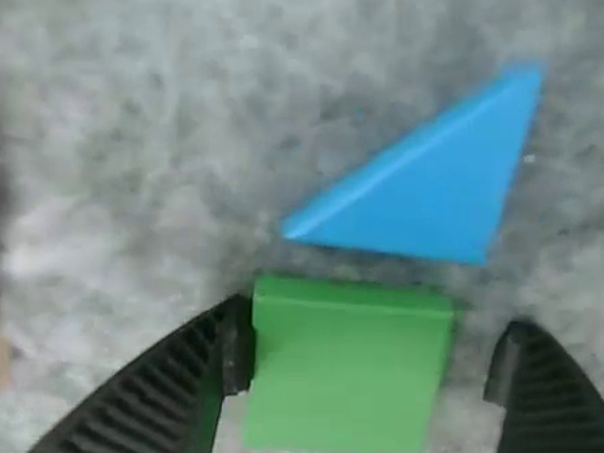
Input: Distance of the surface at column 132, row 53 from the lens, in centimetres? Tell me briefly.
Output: Looks like 9.6 cm.
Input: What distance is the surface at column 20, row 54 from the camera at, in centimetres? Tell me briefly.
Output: Maybe 9.6 cm.
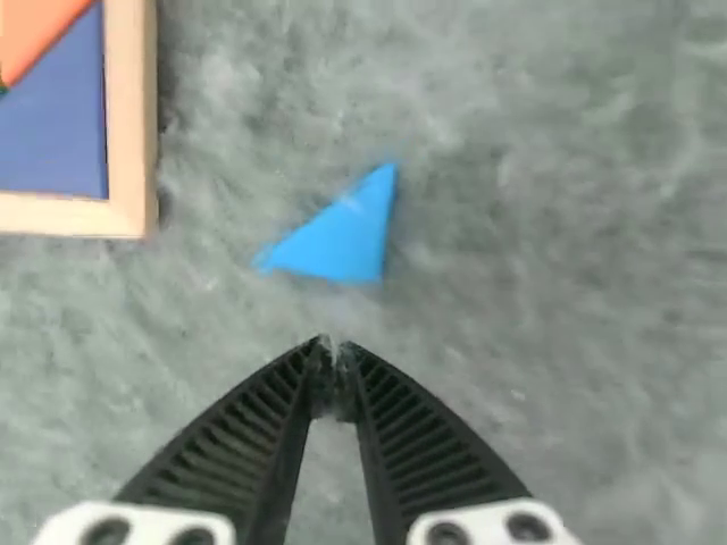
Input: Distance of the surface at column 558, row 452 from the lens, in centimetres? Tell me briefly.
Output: Looks like 16.1 cm.
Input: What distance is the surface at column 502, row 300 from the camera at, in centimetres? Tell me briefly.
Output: Maybe 15.0 cm.
